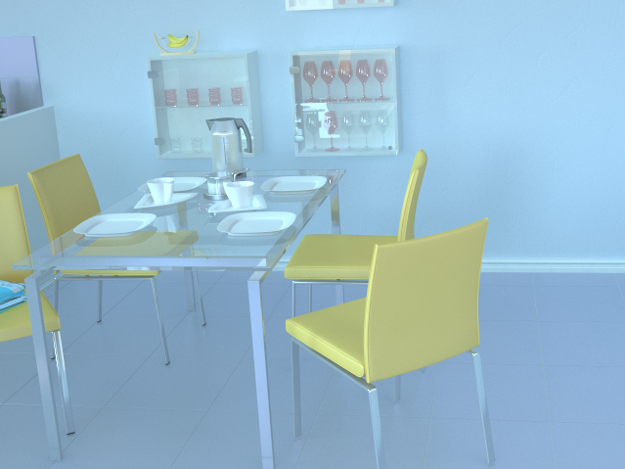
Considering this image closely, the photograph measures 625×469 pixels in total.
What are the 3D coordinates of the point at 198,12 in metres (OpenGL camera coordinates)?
(-0.50, 0.98, -3.82)

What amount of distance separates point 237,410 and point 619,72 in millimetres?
2083

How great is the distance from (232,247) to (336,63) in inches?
55.1

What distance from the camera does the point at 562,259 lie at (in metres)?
3.79

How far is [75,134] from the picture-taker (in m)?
4.11

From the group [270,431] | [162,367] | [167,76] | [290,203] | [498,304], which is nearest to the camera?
[270,431]

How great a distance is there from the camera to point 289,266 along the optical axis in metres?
2.93

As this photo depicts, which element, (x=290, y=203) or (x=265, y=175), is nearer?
(x=290, y=203)

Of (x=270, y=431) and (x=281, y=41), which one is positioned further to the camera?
(x=281, y=41)

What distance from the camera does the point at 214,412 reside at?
110 inches

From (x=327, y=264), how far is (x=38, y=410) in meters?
1.04

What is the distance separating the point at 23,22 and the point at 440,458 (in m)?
2.79

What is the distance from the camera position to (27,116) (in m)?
3.87

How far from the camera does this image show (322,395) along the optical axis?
9.35ft

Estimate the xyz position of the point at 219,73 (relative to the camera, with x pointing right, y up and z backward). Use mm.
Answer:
(-398, 688, -3713)

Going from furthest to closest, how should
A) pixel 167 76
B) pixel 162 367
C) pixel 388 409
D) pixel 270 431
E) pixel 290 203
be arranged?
1. pixel 167 76
2. pixel 162 367
3. pixel 290 203
4. pixel 388 409
5. pixel 270 431

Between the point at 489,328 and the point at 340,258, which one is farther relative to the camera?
the point at 489,328

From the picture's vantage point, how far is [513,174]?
374 cm

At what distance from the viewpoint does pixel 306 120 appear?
370 cm

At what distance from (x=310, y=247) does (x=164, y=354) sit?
64 cm

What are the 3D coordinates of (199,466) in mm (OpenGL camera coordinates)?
(-316, -648, -2492)

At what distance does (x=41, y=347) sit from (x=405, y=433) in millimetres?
1067

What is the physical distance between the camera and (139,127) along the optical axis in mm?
4029
